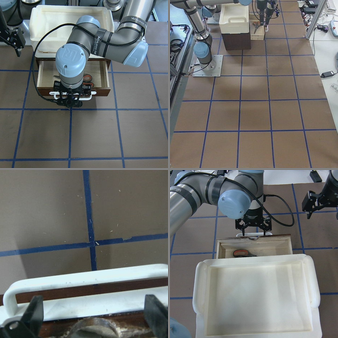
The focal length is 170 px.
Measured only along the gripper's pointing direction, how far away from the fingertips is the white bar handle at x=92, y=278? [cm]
0.5 centimetres
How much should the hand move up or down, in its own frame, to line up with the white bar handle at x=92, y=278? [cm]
1.7 centimetres up
